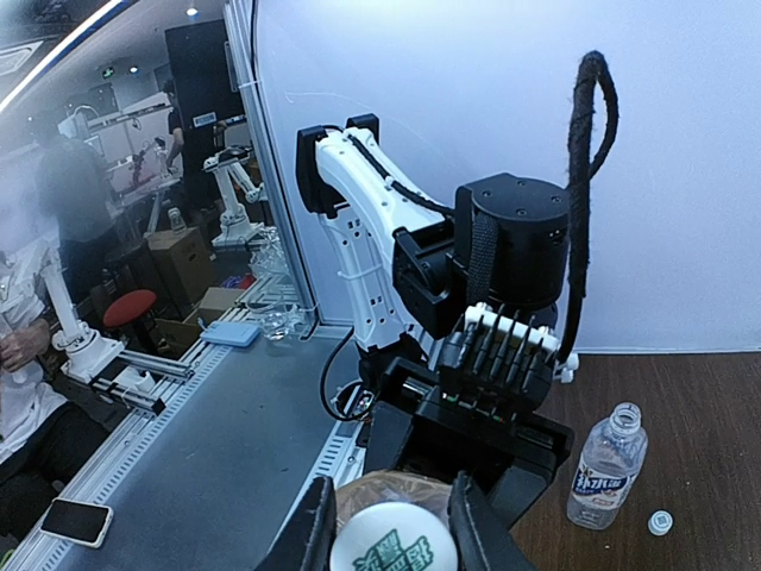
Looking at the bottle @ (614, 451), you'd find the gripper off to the left in this shot.
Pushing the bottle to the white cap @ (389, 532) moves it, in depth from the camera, closer
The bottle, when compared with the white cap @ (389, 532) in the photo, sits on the right.
